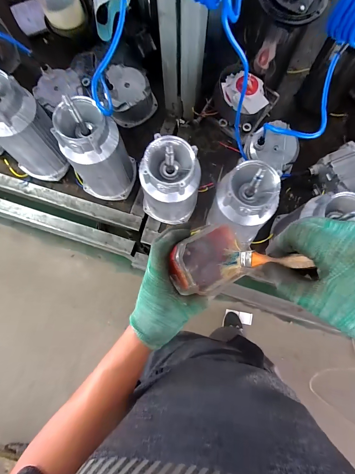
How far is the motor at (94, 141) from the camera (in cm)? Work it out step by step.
Edge pixels: (66, 96), (121, 200)
Real size ≈ 26.3 cm
Size in the image = √((121 - 66)² + (200 - 96)²) = 118 px
Focal length ≈ 240 px
Depth = focal length · real size / size in the image = 240 · 26.3 / 118 = 53.5 cm
